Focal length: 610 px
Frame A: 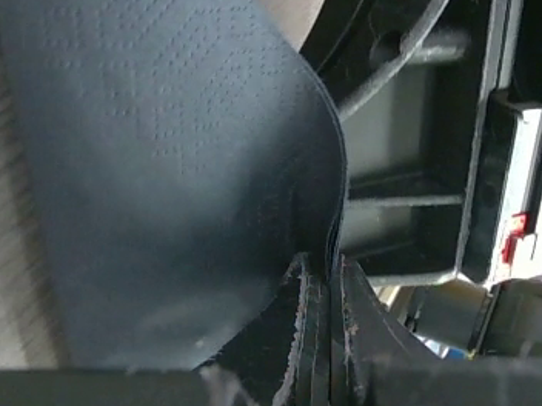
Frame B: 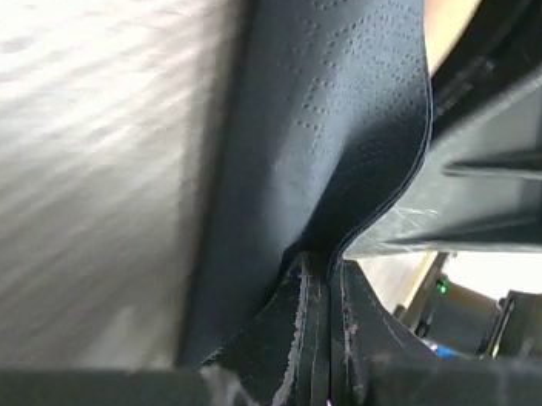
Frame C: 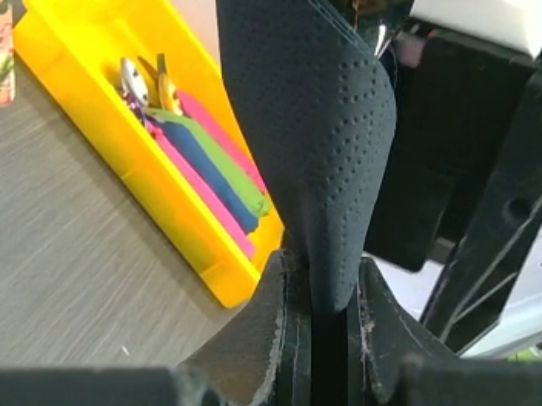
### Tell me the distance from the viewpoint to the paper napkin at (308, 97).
3.7 in

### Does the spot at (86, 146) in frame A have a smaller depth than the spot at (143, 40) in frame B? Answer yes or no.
no

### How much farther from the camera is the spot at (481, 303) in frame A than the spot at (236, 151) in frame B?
14.8 in

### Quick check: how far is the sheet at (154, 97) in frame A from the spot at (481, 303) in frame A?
17.3 in

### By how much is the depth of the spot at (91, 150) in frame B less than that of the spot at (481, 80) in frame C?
4.3 in

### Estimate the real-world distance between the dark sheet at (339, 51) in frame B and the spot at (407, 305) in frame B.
16.5 in

